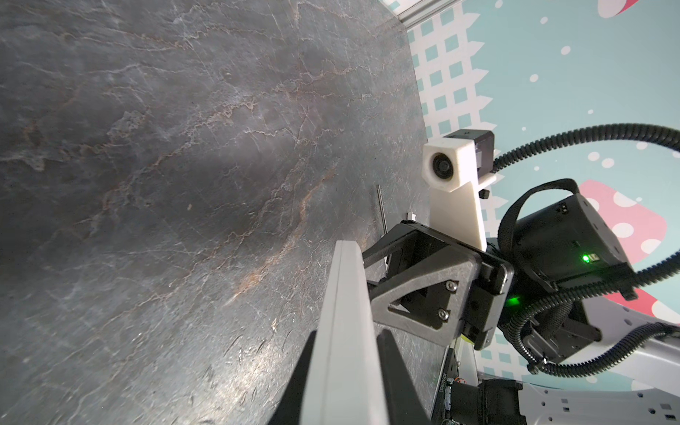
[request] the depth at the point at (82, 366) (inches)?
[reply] 4.6 in
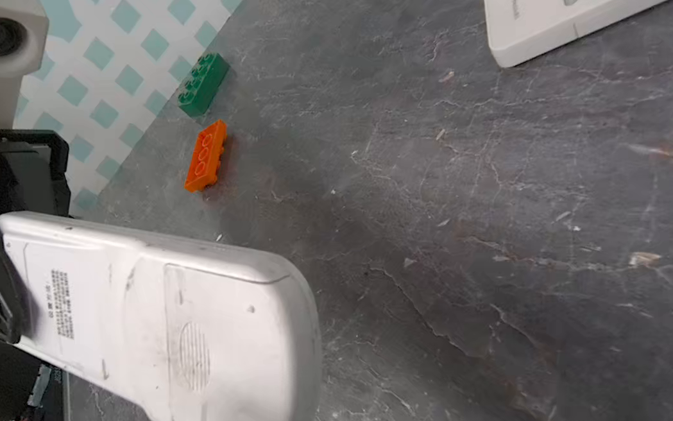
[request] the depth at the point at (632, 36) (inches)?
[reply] 8.6 in
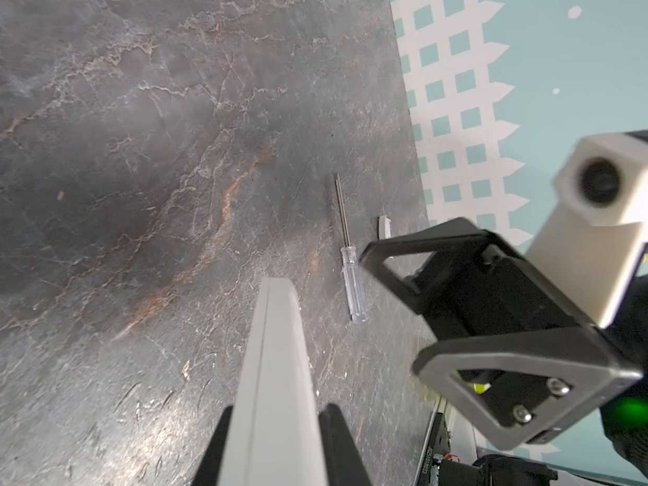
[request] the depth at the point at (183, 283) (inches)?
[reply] 7.5 in
